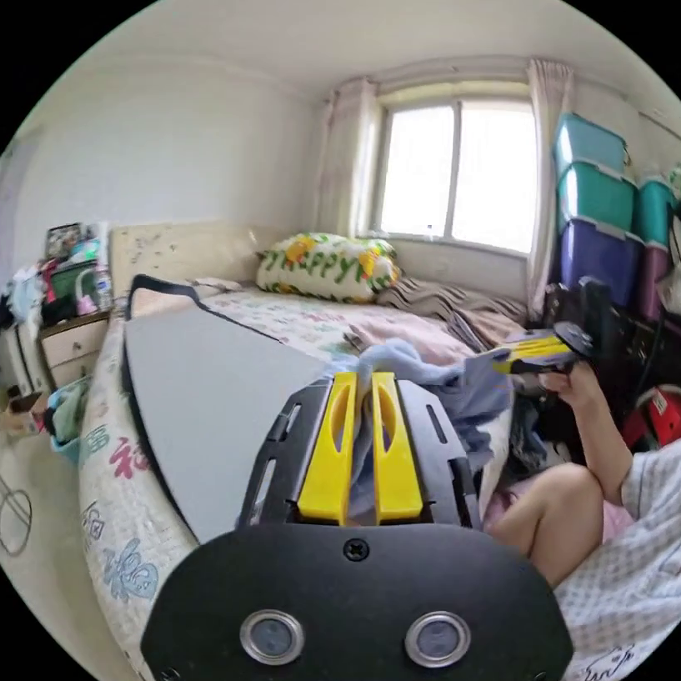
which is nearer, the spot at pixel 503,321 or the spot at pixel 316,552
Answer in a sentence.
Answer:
The spot at pixel 316,552 is closest.
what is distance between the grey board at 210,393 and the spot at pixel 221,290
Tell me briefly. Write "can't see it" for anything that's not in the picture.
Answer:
1381 millimeters or so.
